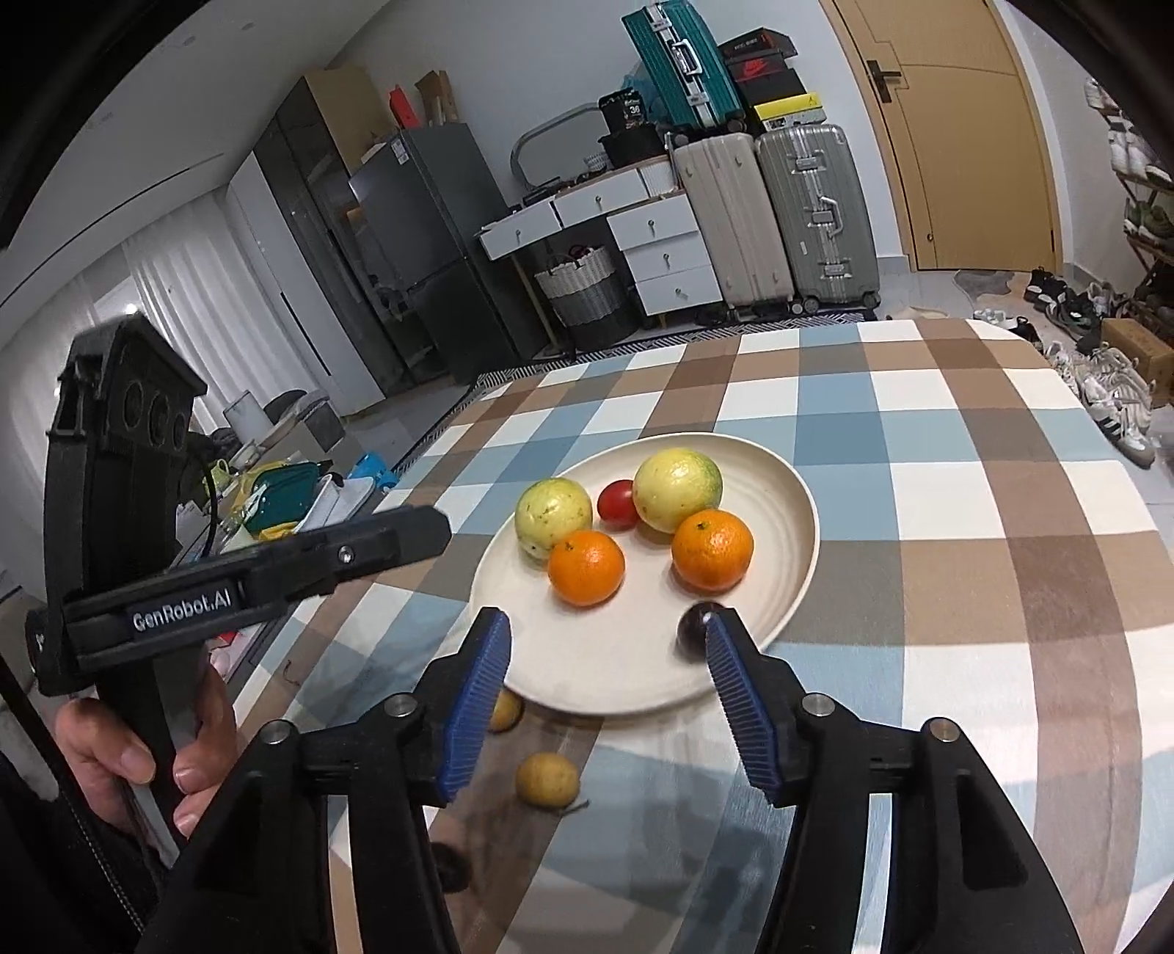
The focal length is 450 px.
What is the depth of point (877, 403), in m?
0.29
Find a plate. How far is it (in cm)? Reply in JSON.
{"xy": [601, 660], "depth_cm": 21.9}
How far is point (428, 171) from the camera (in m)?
1.56
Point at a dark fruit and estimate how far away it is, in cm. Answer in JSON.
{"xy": [690, 630], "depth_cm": 19.1}
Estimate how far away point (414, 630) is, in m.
0.29
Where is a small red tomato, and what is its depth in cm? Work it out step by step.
Location: (617, 511)
Endpoints: (612, 482), (620, 528)
Apparent size = sqrt((620 - 612)^2 + (528 - 482)^2) = 47 px
Actual size: about 2.8 cm
Depth = focal length * actual size / apparent size = 450 * 2.8 / 47 = 26.8 cm
